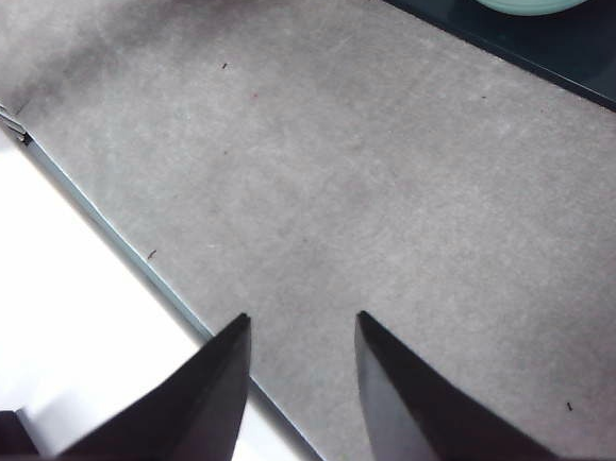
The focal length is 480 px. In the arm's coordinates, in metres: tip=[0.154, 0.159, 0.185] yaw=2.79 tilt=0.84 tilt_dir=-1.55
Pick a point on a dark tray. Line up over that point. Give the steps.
Dark tray: pixel (580, 48)
Going straight down, the gripper lands at: (411, 376)
Gap right in the picture ~ 0.115 m
Gap up in the picture ~ 0.182 m
Picture right, in the arm's axes = (cos(yaw), sin(yaw)) = (cos(2.79), sin(2.79)) = (-0.939, 0.344)
Picture up, in the arm's axes = (-sin(yaw), cos(yaw)) = (-0.344, -0.939)
Move = gap right * picture right + gap up * picture up = 0.115 * (-0.939, 0.344) + 0.182 * (-0.344, -0.939) = (-0.171, -0.131) m
New position = tip + move = (0.154, 0.159) + (-0.171, -0.131) = (-0.017, 0.028) m
Length of the move = sqrt((-0.171)**2 + (-0.131)**2) = 0.215 m
Lined up to begin with (within 0.02 m)? 0.215 >= 0.02, so no
